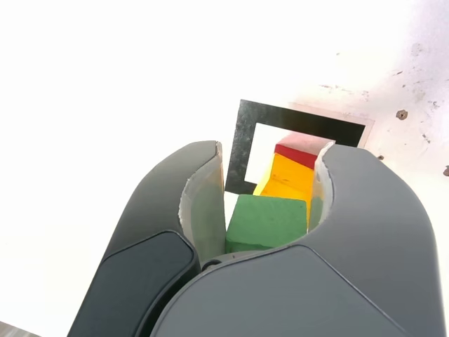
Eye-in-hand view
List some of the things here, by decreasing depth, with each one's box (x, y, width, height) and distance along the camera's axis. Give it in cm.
red block: [274, 144, 43, 26], 23.8 cm
black square frame: [225, 100, 140, 94], 23.0 cm

